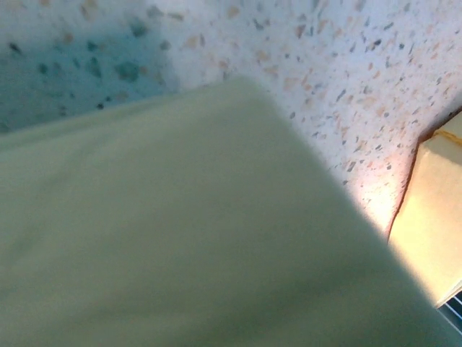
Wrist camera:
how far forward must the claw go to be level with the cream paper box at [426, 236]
About 5.1 cm
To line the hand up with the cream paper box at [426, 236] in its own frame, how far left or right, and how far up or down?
Right 10.1 cm and down 2.2 cm
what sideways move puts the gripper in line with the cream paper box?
Right 10.1 cm
